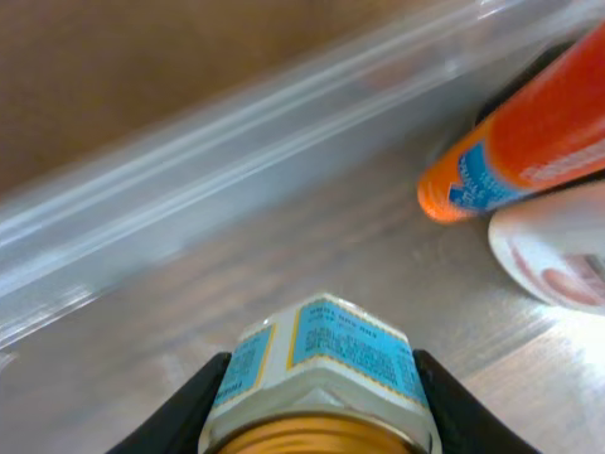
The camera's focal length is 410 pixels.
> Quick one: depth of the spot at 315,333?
7.9 cm.
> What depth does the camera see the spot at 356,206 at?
19.3 cm.
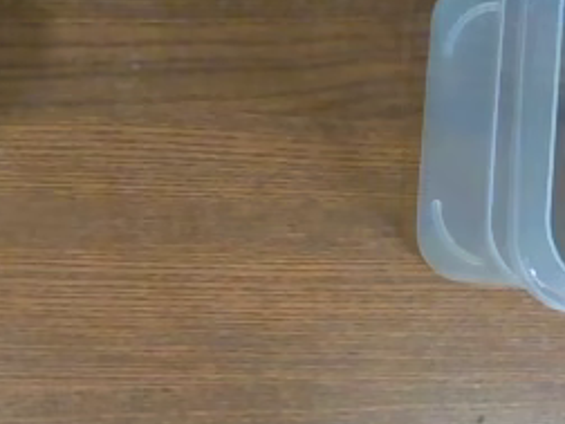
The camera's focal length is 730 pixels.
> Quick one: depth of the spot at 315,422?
26.9 cm.
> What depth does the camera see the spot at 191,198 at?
26.9 cm.
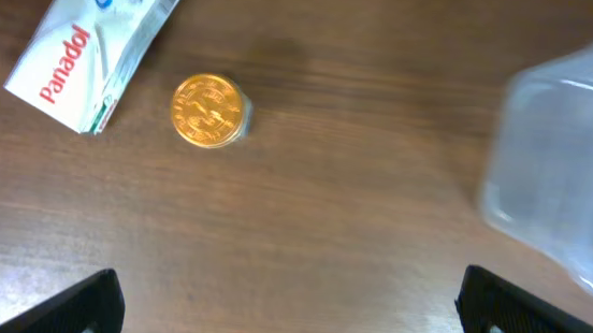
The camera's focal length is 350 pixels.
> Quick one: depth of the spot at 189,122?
18.9 cm.
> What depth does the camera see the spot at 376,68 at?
24.1 cm.
